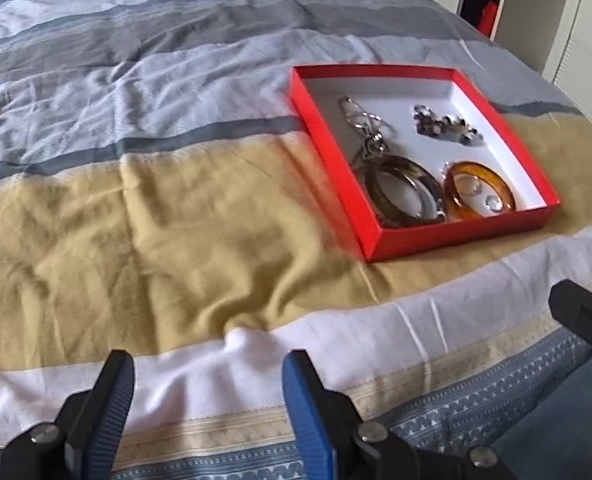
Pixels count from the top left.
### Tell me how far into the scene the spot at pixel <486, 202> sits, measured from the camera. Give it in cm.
~33.0 centimeters

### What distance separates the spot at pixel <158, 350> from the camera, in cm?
~20.0 centimeters

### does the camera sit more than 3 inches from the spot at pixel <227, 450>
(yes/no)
Yes

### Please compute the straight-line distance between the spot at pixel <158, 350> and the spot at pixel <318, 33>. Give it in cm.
~45.0 centimeters

